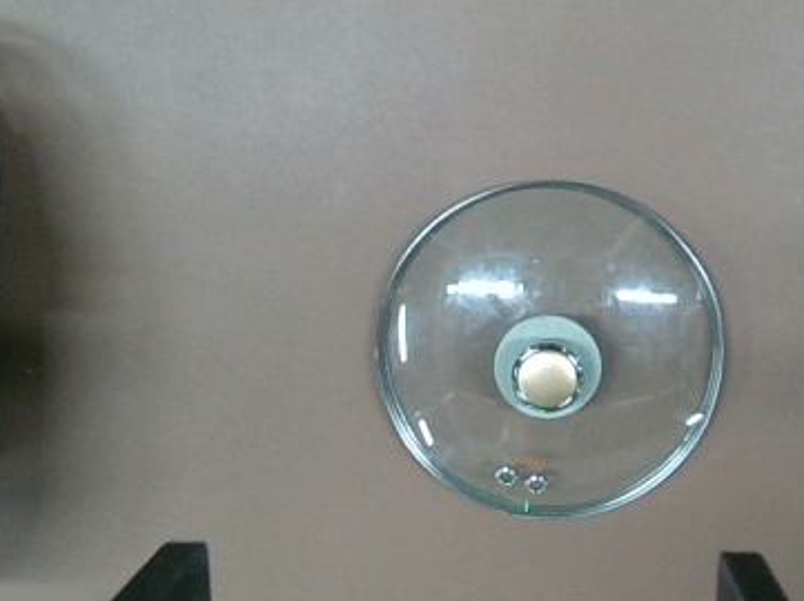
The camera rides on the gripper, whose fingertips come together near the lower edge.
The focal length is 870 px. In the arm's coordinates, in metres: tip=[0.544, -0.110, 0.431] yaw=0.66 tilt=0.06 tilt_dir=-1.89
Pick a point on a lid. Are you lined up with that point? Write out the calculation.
Lid: pixel (548, 319)
Spot straight below the gripper: (534, 287)
Offset right in the picture ≈ 0.010 m
Offset up in the picture ≈ -0.018 m
Picture right, in the arm's axes = (cos(yaw), sin(yaw)) = (cos(0.66), sin(0.66)) = (0.790, 0.613)
Picture up, in the arm's axes = (-sin(yaw), cos(yaw)) = (-0.613, 0.790)
Move = offset right × picture right + offset up × picture up = 0.010 × (0.790, 0.613) + (-0.018) × (-0.613, 0.790) = (0.019, -0.008) m
New position = tip + move = (0.544, -0.110) + (0.019, -0.008) = (0.563, -0.118) m
Length of the move = √(0.019² + (-0.008)²) = 0.021 m
Lined up (within 0.02 m)? 0.021 ≥ 0.02, so no
